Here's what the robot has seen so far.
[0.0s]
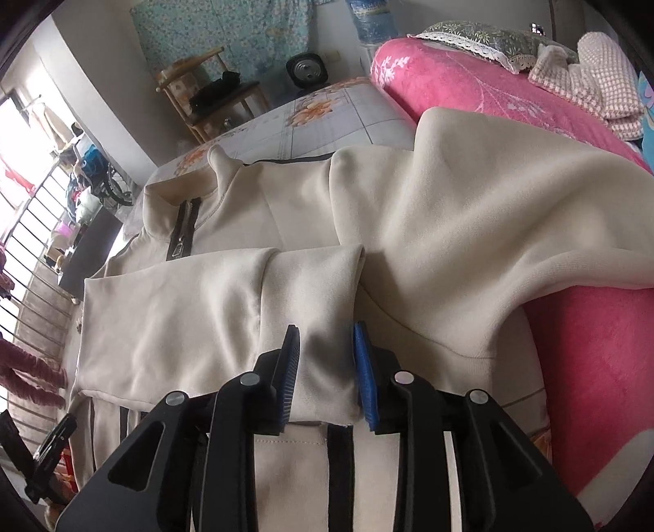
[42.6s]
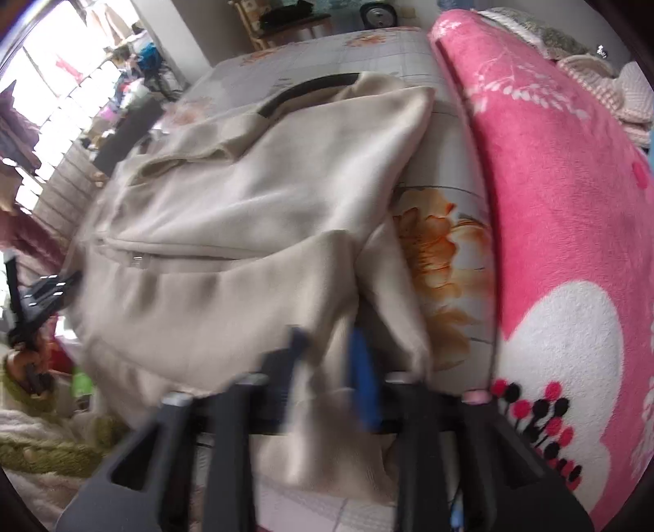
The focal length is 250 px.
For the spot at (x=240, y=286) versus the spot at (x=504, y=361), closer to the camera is the spot at (x=504, y=361).
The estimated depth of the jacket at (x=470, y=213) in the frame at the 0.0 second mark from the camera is 0.12 m.
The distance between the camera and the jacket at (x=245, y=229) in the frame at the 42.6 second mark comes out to 0.16 m.
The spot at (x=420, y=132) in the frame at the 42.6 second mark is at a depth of 0.16 m.
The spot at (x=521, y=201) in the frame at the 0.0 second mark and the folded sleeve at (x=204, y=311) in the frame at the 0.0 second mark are 0.22 m apart.
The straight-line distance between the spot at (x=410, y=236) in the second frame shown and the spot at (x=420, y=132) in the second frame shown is 0.09 m.
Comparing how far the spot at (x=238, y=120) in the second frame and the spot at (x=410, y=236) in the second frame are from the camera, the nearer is the spot at (x=410, y=236) in the second frame.
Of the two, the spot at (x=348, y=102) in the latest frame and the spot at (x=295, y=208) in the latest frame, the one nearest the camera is the spot at (x=295, y=208) in the latest frame.
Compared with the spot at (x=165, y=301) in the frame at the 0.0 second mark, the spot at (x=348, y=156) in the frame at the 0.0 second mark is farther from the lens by 0.03 m.
